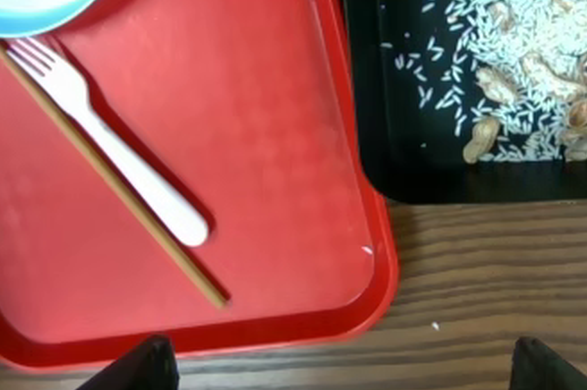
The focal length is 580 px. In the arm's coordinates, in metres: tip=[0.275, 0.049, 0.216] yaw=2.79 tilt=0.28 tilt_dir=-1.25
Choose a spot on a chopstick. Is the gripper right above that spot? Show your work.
Chopstick: at (138, 208)
Where the gripper would land: (418, 131)
Error right in the picture ≈ -0.165 m
Error up in the picture ≈ -0.054 m
Picture right, in the arm's axes = (cos(yaw), sin(yaw)) = (cos(2.79), sin(2.79)) = (-0.939, 0.344)
Picture up, in the arm's axes = (-sin(yaw), cos(yaw)) = (-0.344, -0.939)
Move = error right × picture right + error up × picture up = -0.165 × (-0.939, 0.344) + (-0.054) × (-0.344, -0.939) = (0.174, -0.006) m
Goal = tip + move = (0.275, 0.049) + (0.174, -0.006) = (0.449, 0.043) m
Distance to move = √(0.174² + (-0.006)²) = 0.174 m
Lined up (within 0.02 m)? 0.174 ≥ 0.02, so no
